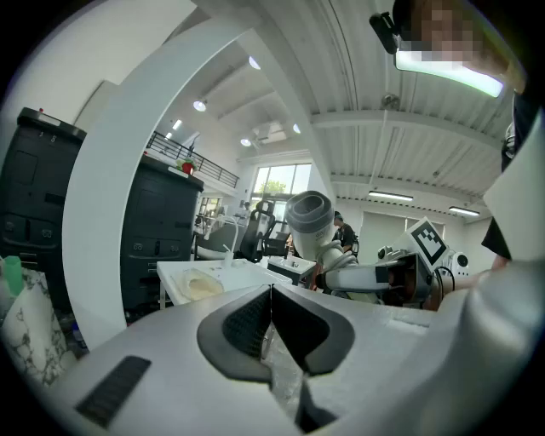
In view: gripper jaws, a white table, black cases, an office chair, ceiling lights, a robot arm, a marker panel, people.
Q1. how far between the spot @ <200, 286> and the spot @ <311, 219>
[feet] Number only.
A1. 2.0

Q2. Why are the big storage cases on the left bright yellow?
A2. They aren't yellow; they're black.

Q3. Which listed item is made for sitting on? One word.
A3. Chair

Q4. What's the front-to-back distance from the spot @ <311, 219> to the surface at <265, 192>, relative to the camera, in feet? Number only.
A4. 20.8

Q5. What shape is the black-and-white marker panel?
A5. The marker panel is square.

